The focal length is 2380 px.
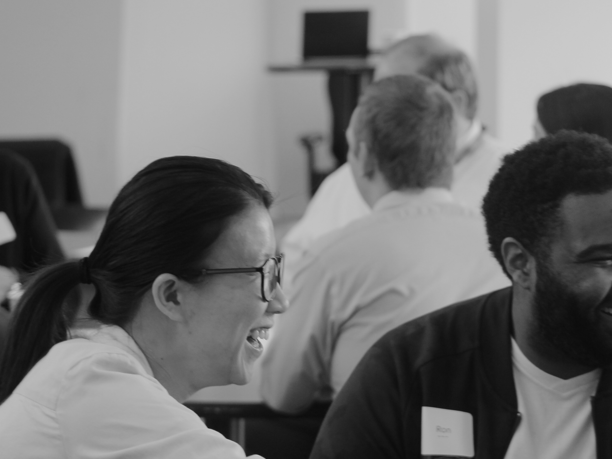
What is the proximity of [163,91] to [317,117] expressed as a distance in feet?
5.60

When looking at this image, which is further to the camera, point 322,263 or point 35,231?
point 35,231

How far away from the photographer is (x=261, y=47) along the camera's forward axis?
2229 centimetres

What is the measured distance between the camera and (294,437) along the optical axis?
5.57 metres

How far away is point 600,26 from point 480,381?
886 cm

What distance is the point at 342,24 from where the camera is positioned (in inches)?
827

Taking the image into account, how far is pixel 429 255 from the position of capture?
5039 mm

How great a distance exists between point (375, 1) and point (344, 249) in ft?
56.6

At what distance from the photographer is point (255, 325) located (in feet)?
8.62

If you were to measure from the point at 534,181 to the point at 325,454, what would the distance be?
1.55 feet

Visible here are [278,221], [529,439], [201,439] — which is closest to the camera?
[201,439]

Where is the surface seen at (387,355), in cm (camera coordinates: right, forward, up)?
(11, 330, -18)

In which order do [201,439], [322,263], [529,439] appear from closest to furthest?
[201,439] < [529,439] < [322,263]

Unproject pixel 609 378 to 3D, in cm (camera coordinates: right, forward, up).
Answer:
(41, 321, -20)

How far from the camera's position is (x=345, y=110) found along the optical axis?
20.3 metres

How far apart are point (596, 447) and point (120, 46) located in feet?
58.0

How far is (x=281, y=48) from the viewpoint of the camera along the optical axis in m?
22.3

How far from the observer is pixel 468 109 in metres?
7.44

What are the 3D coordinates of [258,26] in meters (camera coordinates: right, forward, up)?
(-0.45, 22.23, 1.89)

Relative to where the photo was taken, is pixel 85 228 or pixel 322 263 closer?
pixel 322 263

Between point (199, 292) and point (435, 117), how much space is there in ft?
9.71

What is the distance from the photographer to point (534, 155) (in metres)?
3.34

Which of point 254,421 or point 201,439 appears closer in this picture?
point 201,439
